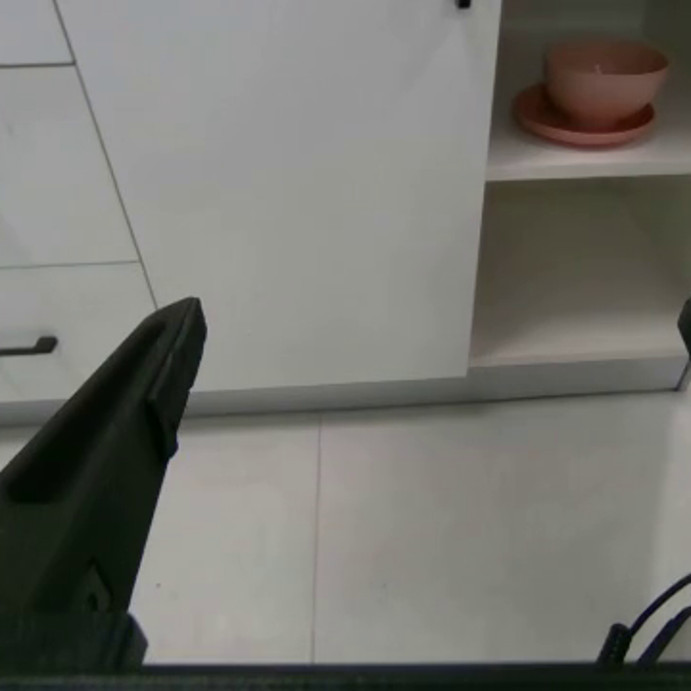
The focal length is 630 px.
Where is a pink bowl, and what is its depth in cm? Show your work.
Pixel: (628, 77)
Edges: (548, 83), (661, 83)
Size in the image = 661 - 548 = 113 px
Real size ≈ 12.7 cm
Distance from the camera = focal length · real size / size in the image = 630 · 12.7 / 113 = 70.8 cm
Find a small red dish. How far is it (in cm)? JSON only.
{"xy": [534, 112], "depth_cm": 76.3}
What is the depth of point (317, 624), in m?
0.735
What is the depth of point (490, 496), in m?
0.859
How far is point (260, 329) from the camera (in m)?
0.788
